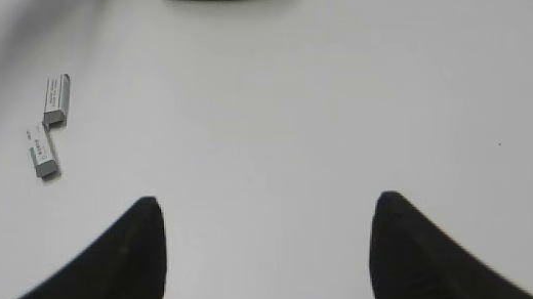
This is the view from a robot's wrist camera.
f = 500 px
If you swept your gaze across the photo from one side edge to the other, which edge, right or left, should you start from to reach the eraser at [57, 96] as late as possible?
Right
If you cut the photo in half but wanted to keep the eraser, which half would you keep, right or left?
Left
